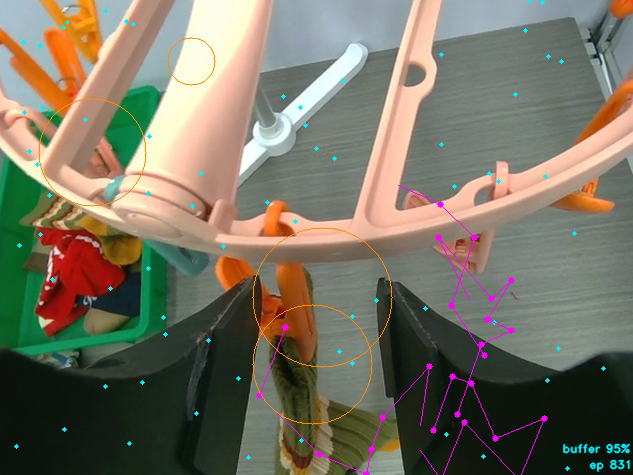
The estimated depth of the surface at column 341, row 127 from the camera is 599 mm.
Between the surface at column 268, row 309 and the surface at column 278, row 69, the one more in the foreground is the surface at column 268, row 309.
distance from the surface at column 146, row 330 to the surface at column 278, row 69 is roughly 433 mm
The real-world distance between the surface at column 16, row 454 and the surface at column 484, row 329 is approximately 485 mm.
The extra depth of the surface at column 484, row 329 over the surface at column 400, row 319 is 351 mm.
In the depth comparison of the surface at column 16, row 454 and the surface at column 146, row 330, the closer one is the surface at column 16, row 454.
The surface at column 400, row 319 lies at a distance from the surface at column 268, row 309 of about 65 mm.
